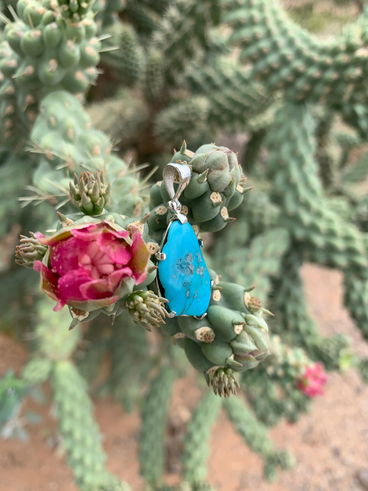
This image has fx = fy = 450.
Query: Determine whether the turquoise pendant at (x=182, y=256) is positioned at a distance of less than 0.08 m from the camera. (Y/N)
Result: N
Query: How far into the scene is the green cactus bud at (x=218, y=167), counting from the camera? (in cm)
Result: 14 cm
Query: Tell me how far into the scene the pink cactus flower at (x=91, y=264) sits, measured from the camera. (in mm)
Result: 111 mm
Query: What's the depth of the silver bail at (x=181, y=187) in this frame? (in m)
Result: 0.14 m
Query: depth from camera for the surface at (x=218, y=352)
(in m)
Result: 0.14 m
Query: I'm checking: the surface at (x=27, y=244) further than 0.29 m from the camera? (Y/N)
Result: N
